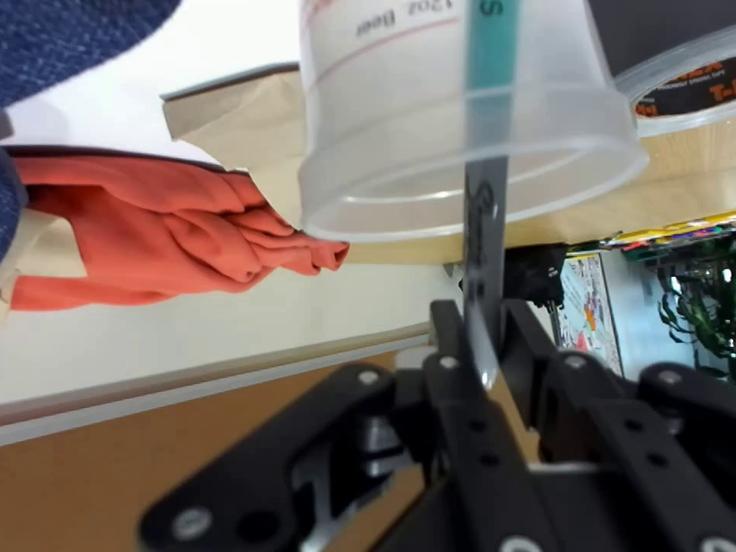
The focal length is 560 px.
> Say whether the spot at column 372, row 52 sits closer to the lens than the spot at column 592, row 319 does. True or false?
True
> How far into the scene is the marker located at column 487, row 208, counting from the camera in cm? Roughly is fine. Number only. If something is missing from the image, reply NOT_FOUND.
14
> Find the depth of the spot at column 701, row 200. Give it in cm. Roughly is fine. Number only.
107
